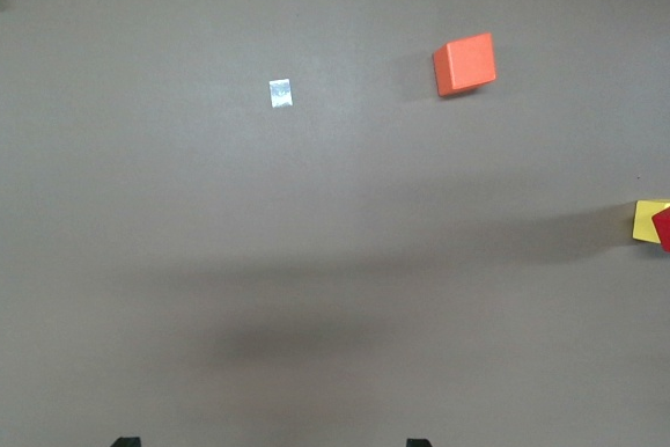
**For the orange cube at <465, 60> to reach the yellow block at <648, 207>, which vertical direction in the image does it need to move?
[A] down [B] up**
[A] down

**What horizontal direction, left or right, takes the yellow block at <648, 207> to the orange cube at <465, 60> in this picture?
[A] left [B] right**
[A] left

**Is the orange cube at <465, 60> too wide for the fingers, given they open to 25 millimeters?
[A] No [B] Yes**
[B] Yes

